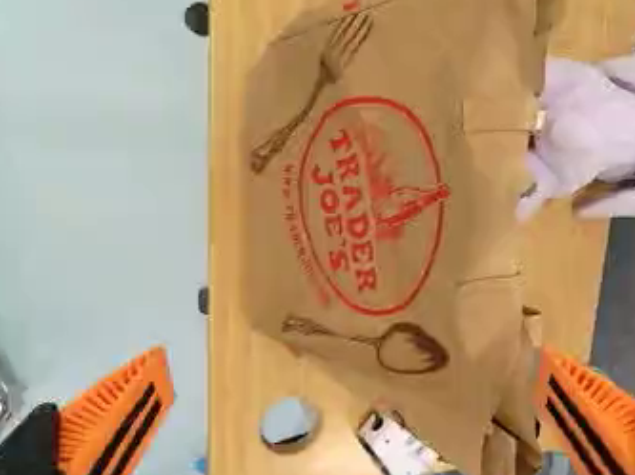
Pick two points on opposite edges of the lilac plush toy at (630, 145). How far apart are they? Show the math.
Real size: about 19.6 cm
Endpoints: (628, 57), (633, 213)
Apparent size = sqrt((633 - 628)^2 + (213 - 57)^2) = 156 px
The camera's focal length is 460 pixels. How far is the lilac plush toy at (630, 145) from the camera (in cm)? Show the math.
Depth = focal length * real size / apparent size = 460 * 19.6 / 156 = 57.8 cm
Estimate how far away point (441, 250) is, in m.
0.32
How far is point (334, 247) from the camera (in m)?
0.43
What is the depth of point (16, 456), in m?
0.12
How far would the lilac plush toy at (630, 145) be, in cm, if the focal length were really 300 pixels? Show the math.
Depth = focal length * real size / apparent size = 300 * 19.6 / 156 = 37.7 cm
